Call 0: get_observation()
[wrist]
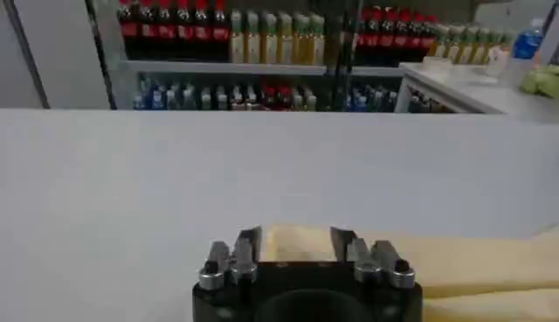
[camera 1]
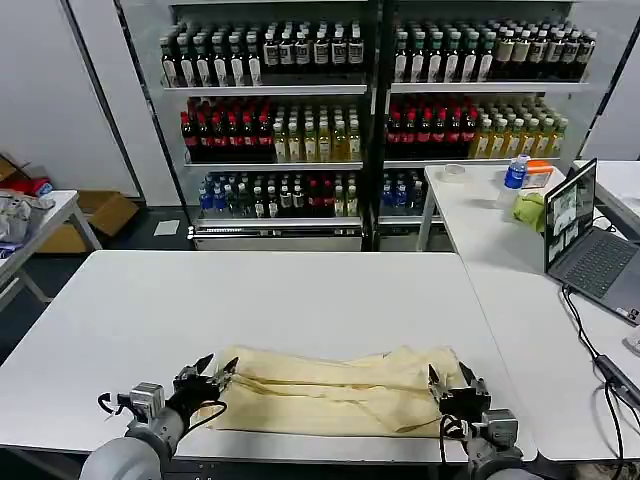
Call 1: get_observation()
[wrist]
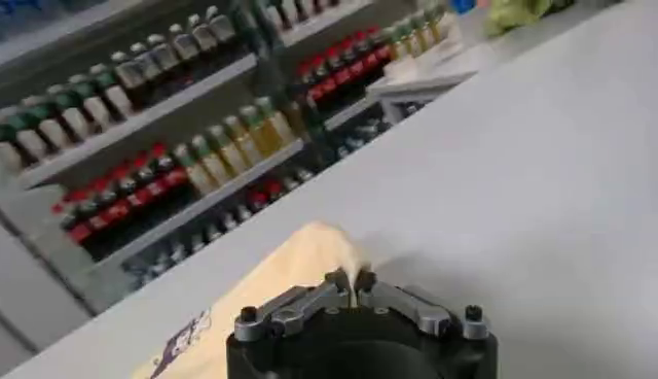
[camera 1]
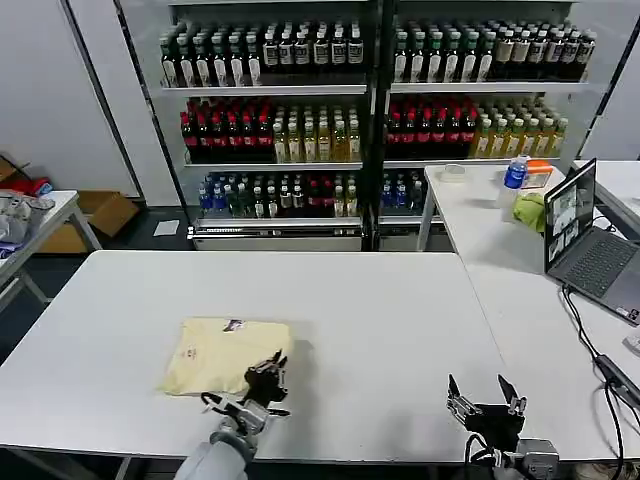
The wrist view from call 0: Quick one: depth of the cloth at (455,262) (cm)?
29.3 centimeters

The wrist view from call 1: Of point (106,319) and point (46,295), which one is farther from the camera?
point (46,295)

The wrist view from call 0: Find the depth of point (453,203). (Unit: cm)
37.8 centimeters

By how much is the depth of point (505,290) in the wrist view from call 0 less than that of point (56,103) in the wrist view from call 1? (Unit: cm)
83.1 centimeters

